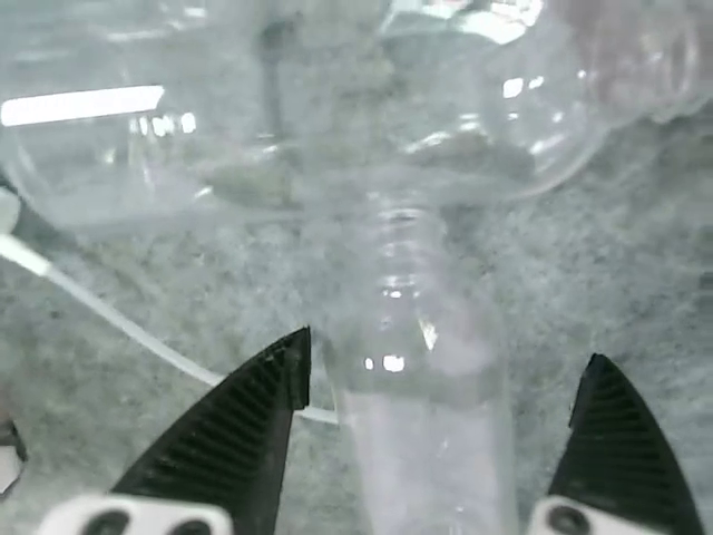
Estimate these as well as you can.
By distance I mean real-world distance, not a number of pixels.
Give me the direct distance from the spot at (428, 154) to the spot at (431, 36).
About 25 millimeters, straight-line.

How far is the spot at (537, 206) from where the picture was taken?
120 millimeters or so.

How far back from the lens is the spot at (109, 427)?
About 171 millimeters.

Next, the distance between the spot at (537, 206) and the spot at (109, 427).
Around 154 millimeters, point to point.

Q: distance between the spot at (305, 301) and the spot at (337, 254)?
approx 18 millimeters

